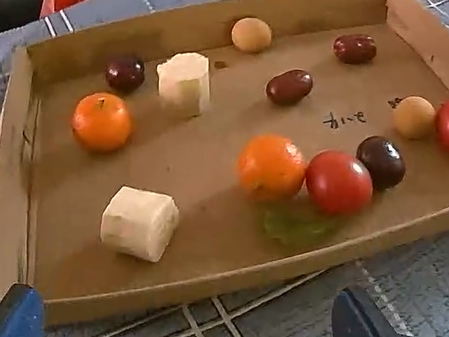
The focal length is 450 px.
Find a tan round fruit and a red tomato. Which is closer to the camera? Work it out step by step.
Tan round fruit: at (251, 34), depth ≈ 30.5 cm
Red tomato: at (339, 184), depth ≈ 20.2 cm
Comparison: 20.2 < 30.5
Closer: red tomato
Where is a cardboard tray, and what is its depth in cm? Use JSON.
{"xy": [51, 191], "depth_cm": 25.3}
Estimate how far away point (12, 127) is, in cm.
25.1
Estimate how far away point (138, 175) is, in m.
0.252
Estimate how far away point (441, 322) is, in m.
0.175
